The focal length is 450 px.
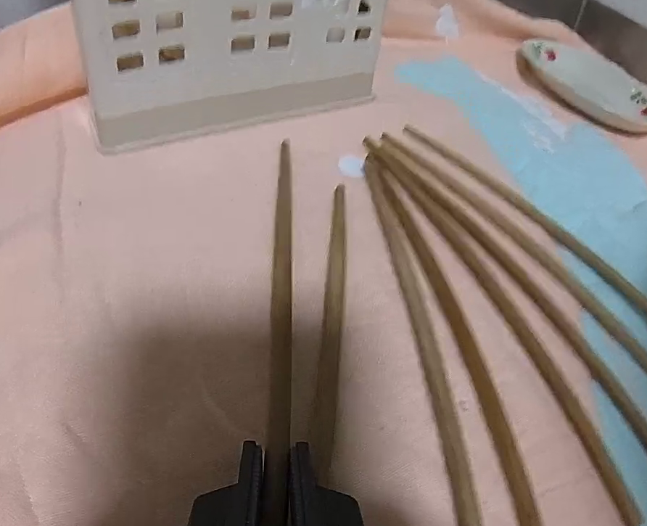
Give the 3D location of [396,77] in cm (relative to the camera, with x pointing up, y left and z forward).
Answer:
(15.9, -6.4, 35.4)

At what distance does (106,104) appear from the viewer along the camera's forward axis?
21.4cm

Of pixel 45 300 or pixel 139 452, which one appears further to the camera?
pixel 45 300

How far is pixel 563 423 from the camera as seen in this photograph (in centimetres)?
14.9

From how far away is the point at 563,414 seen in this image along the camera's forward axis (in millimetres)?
152

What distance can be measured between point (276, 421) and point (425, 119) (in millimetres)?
243

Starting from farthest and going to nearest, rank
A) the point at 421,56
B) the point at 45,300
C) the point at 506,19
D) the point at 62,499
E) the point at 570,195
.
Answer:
1. the point at 506,19
2. the point at 421,56
3. the point at 570,195
4. the point at 45,300
5. the point at 62,499

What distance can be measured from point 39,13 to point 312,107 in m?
0.213

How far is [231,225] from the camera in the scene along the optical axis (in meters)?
0.198

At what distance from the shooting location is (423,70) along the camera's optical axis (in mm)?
377

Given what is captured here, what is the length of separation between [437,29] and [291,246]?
14.53 inches

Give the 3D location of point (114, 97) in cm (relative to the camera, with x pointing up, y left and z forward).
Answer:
(9.5, 10.9, 21.3)

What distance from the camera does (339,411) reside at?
142 millimetres

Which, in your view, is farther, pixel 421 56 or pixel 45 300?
pixel 421 56

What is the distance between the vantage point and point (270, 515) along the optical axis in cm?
11.4

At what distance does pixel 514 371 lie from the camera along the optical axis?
6.39 inches

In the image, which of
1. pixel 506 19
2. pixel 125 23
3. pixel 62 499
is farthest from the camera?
pixel 506 19

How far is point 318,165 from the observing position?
24.0 cm

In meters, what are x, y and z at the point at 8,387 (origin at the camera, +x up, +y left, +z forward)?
(-0.041, 0.113, 0.127)

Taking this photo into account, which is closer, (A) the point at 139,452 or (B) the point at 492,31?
(A) the point at 139,452

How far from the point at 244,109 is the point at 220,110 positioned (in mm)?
15

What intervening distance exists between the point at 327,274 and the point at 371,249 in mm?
27

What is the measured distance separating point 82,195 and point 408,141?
19.3 centimetres
